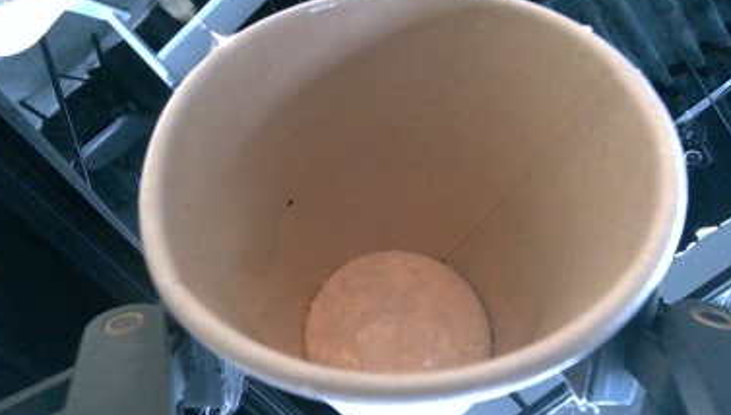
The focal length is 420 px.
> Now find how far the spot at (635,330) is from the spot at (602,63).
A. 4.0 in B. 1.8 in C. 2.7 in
B.
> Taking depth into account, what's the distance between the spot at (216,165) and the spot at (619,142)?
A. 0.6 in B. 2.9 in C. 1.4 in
B.
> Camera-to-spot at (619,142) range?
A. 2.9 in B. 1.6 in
A.
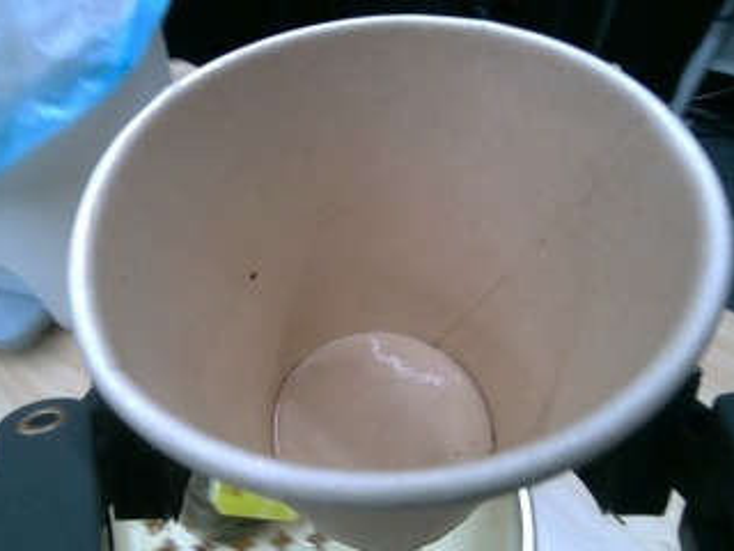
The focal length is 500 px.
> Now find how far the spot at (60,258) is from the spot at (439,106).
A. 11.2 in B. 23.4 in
A.
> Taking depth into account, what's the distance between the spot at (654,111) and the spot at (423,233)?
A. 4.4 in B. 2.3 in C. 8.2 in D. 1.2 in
B.
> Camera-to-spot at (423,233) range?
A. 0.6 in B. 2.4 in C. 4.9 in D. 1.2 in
C.
